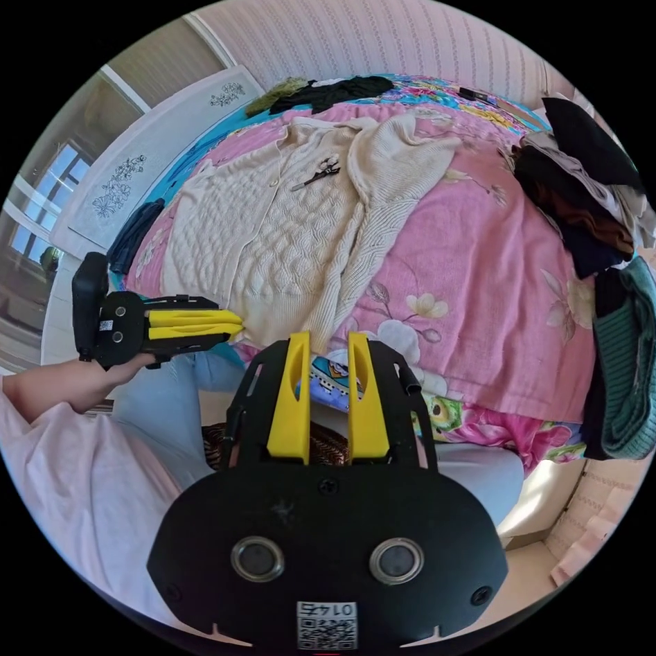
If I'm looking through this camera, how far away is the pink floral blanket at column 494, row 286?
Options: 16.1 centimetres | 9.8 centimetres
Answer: 16.1 centimetres
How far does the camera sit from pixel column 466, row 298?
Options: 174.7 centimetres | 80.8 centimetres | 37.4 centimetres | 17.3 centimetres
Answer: 17.3 centimetres
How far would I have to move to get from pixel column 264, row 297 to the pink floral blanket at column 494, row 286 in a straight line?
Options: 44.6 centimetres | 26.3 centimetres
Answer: 26.3 centimetres
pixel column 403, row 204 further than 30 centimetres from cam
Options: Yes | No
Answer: No
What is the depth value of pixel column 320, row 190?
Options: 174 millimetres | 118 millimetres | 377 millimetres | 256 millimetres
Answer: 256 millimetres
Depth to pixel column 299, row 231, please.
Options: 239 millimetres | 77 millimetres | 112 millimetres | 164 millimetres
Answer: 239 millimetres
